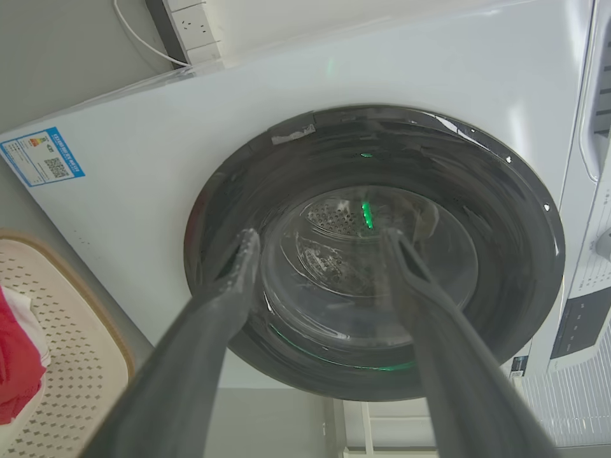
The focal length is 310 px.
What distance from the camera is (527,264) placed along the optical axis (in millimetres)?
359

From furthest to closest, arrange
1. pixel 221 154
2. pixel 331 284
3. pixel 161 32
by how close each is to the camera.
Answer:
pixel 161 32 → pixel 331 284 → pixel 221 154

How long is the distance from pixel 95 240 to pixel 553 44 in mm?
627

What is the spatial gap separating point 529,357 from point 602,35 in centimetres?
55.1

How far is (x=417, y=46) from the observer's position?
0.270 metres

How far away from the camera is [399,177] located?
33.7 cm

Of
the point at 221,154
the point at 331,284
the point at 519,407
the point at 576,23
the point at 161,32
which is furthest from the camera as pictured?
the point at 161,32

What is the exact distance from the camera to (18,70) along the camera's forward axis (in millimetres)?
506

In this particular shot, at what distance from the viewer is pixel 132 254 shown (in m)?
0.501

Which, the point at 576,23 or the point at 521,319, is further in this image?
the point at 521,319

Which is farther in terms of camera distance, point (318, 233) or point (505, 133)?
point (318, 233)

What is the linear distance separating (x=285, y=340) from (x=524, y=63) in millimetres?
469

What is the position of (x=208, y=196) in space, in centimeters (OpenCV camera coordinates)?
(-11.3, -3.8, 37.4)

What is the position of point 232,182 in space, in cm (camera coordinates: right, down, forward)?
(-8.2, -5.3, 35.8)

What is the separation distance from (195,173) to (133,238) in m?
0.170

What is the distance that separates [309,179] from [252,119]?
0.089 metres

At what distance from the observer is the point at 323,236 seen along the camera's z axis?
18.34 inches

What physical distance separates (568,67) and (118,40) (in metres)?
0.893

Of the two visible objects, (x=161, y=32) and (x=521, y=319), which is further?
(x=161, y=32)

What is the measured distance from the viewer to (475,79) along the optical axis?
0.275 metres

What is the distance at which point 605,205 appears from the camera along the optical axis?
0.354 m

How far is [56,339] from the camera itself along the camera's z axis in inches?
17.06

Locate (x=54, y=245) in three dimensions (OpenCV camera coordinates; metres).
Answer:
(-0.397, 0.026, 0.510)
